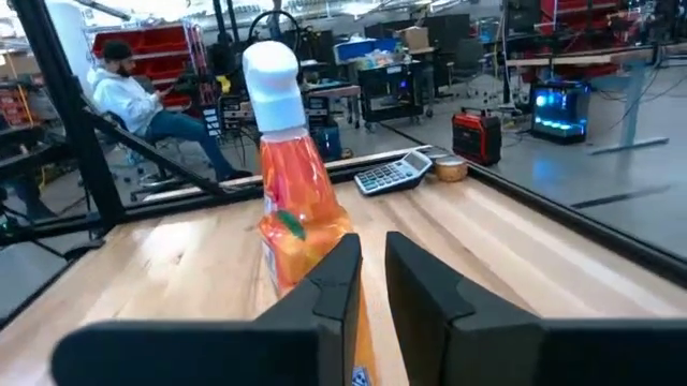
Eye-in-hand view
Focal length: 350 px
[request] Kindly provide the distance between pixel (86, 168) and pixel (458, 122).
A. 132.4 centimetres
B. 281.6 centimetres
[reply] B
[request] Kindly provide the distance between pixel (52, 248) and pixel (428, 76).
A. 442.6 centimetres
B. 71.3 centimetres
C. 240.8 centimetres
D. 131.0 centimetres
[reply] A
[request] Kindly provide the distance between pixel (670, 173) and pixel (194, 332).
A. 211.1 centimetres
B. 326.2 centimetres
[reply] B
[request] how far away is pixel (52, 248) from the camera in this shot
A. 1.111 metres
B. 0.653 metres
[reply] B
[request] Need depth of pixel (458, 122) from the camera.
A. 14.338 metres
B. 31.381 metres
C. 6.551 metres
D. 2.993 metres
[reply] D
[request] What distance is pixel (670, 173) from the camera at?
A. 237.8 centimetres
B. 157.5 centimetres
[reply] A
